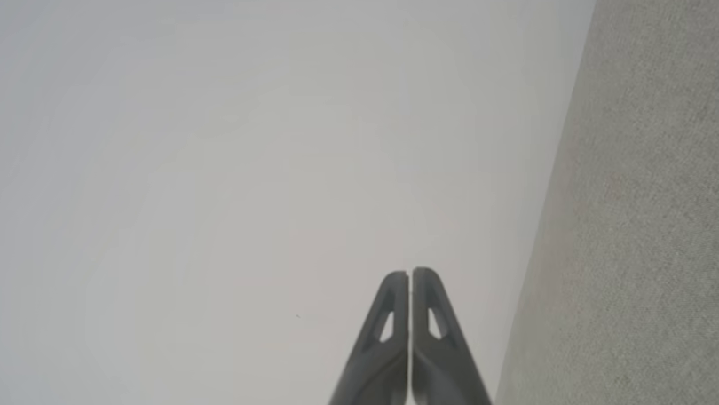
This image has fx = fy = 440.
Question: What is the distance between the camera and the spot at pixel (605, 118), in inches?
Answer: Around 10.9 in.

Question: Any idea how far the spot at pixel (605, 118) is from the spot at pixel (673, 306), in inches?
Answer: 5.4 in

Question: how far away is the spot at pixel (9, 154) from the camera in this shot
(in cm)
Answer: Looks like 54.3 cm.

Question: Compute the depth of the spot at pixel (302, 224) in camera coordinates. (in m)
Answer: It's about 0.562 m away.

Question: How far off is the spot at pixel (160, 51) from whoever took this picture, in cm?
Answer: Looks like 47.5 cm.

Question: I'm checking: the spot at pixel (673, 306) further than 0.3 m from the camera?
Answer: no

